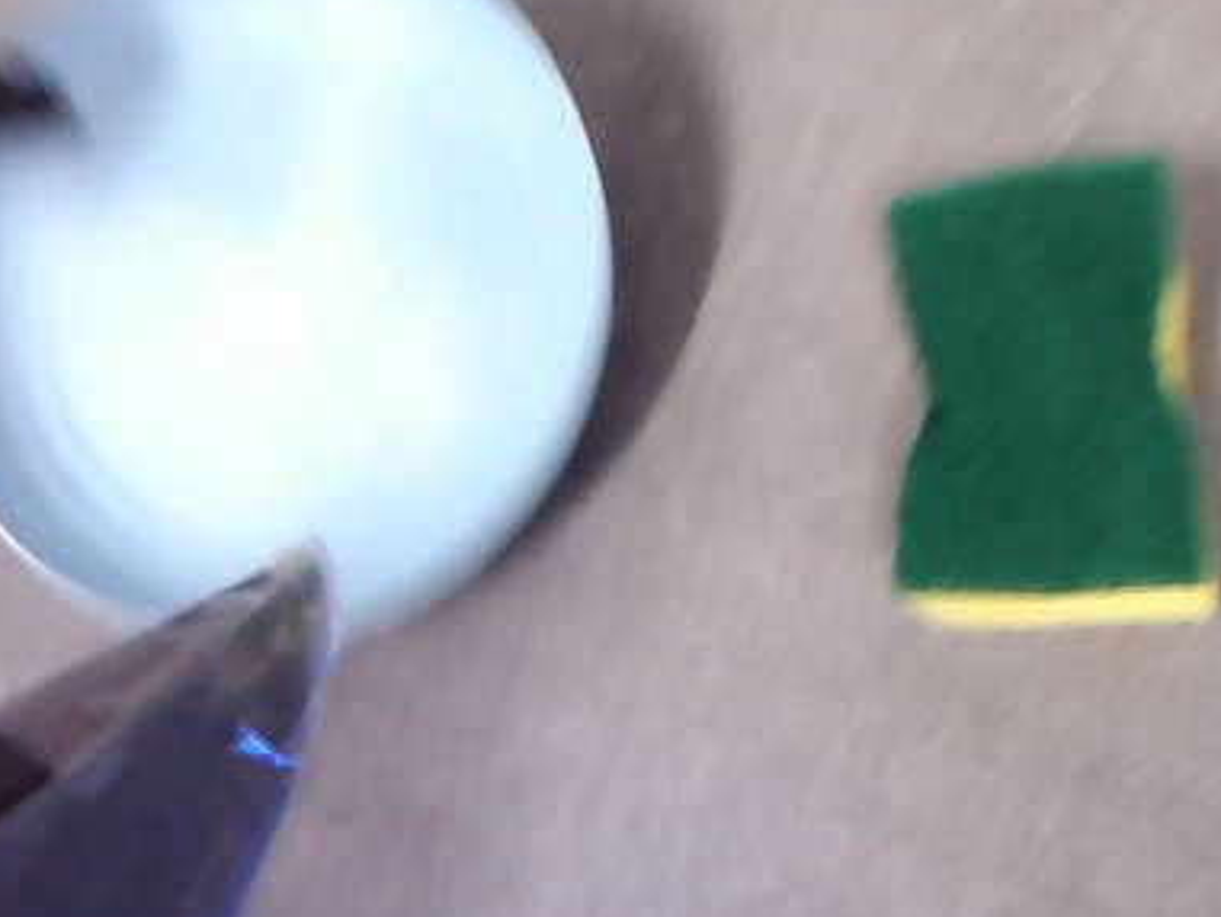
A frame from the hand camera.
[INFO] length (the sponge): 0.103 m
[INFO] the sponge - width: 0.059 m
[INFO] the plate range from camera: 0.433 m
